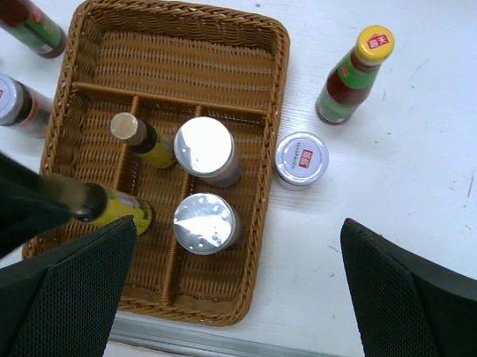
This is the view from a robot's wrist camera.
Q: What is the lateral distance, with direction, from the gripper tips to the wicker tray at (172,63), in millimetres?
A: left: 112 millimetres
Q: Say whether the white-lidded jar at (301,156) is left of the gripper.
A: no
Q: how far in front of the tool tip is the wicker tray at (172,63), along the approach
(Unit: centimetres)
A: 37.6 centimetres
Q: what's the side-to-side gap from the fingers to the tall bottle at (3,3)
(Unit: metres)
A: left: 0.290 metres
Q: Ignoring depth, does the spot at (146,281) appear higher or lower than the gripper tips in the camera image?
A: lower
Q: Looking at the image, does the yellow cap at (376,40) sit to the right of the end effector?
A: yes
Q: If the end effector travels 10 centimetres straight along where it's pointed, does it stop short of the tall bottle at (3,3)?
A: yes
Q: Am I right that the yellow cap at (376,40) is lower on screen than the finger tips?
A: no
